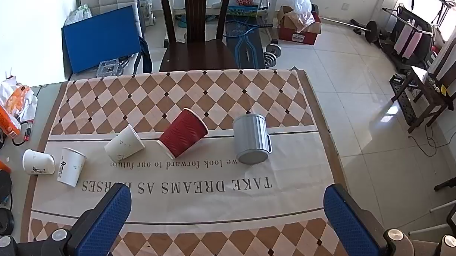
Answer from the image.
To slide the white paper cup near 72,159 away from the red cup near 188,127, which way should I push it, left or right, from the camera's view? left
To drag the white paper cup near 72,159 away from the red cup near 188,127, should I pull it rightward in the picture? no
